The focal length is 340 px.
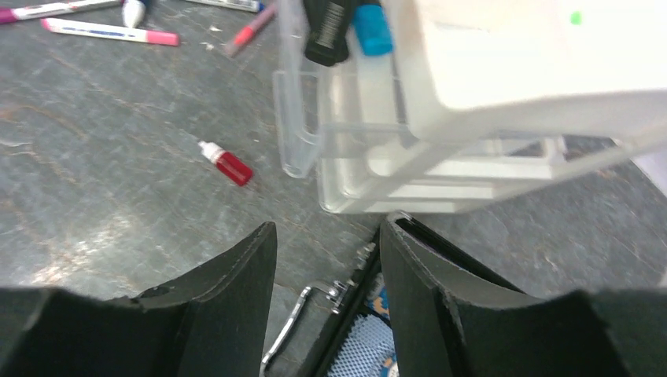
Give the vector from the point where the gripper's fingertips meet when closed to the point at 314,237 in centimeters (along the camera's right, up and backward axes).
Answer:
(-1.6, -3.2, -20.0)

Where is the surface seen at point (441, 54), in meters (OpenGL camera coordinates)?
(0.054, 0.066, -0.166)

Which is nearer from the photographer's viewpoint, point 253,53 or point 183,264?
point 183,264

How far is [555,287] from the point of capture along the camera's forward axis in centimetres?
40.2

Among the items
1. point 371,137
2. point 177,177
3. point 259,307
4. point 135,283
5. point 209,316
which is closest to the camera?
point 209,316

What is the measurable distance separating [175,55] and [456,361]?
1.313 feet

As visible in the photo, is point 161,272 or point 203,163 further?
point 203,163

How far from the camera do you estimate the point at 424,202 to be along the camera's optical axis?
0.358m

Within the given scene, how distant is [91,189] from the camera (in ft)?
1.024

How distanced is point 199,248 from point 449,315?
0.299 m

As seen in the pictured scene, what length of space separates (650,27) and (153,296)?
0.239m

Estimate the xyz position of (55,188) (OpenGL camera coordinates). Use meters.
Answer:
(-0.251, 0.001, -0.305)

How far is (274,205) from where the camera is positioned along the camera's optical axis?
34.8 centimetres

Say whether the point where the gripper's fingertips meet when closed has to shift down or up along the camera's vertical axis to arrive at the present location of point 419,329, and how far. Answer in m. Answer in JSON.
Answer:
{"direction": "down", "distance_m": 0.018}

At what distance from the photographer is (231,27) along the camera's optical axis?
0.391 meters

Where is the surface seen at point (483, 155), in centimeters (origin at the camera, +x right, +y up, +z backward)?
(11.1, 2.5, -24.8)

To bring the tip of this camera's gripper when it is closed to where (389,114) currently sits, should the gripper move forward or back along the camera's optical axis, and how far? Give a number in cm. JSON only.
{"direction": "forward", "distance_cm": 9.5}

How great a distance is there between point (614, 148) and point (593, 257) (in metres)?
0.282

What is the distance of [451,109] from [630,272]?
0.462 m

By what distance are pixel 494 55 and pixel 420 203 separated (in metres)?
0.204

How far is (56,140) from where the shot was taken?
316mm

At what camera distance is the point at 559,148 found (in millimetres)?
273

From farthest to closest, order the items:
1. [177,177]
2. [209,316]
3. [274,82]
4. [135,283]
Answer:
[274,82]
[177,177]
[135,283]
[209,316]

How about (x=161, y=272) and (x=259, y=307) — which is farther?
(x=161, y=272)

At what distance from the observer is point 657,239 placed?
45.9cm

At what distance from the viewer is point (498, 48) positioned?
0.180 m

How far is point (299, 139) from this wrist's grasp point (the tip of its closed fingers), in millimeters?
49
